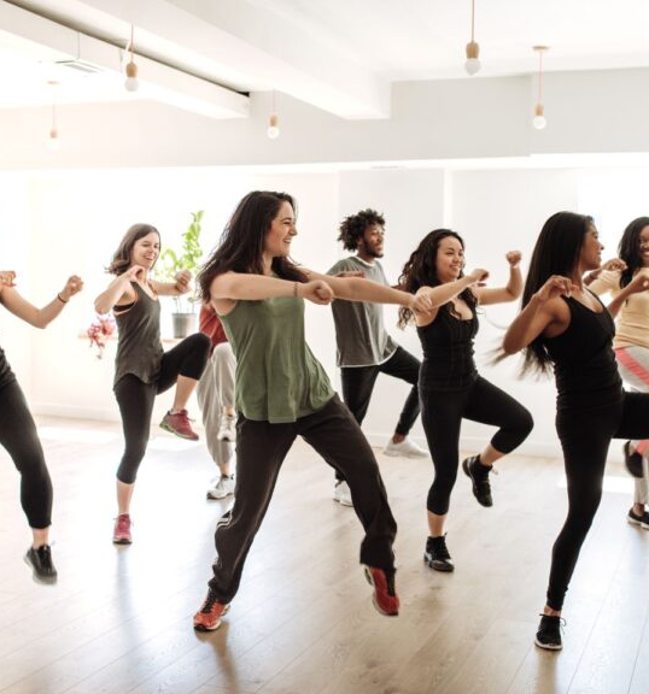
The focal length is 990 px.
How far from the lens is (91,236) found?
858cm

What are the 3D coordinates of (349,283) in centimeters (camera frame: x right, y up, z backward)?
(8, 20, -305)

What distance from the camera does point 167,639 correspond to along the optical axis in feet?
11.0

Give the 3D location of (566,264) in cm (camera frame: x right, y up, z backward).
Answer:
(78, 27, -318)

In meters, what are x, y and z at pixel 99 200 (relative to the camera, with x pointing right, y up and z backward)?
(-1.95, 1.27, -8.57)

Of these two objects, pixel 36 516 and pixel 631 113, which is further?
pixel 631 113

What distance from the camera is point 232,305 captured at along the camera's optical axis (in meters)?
3.15

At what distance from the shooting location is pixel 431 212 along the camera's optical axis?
715cm

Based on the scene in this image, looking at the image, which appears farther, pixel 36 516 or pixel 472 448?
pixel 472 448

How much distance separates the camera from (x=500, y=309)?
23.6 feet

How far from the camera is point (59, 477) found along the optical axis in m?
6.03

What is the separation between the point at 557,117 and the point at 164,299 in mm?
3969

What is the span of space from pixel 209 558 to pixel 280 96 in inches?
155

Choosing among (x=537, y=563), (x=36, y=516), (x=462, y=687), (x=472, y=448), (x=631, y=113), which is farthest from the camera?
(x=472, y=448)

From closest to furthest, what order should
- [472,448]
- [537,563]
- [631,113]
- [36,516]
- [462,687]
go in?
1. [462,687]
2. [36,516]
3. [537,563]
4. [631,113]
5. [472,448]

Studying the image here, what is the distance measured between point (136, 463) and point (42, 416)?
4.56 metres

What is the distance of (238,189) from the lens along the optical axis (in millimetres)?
8148

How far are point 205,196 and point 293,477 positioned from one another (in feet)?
10.3

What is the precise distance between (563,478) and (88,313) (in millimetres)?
4505

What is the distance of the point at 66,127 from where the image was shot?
7.91 metres

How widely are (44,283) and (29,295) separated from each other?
187 mm

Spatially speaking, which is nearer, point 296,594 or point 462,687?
point 462,687

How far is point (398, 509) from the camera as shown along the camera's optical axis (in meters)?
5.36
